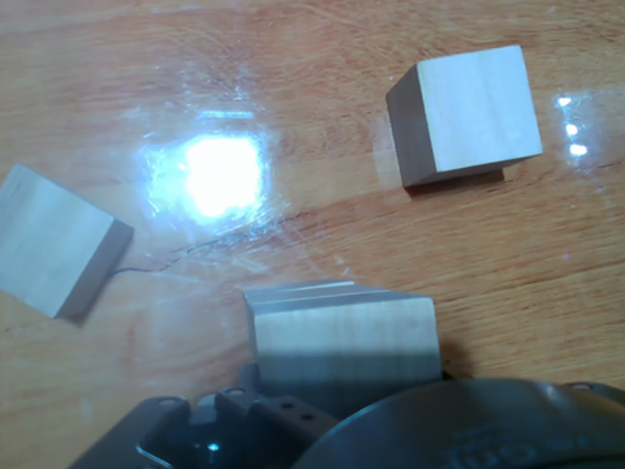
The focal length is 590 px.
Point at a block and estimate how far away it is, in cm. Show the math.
Location: (47, 242)
Edge pixels: (16, 296), (76, 194)
Span in the image = √((76 − 16)² + (296 − 194)²) = 118 px
Physical span ≈ 6.0 cm
Distance = focal length × physical span / span in the image = 590 × 6.0 / 118 = 30.0 cm
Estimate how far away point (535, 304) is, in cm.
36.9
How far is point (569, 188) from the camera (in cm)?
37.3
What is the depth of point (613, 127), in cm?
37.6
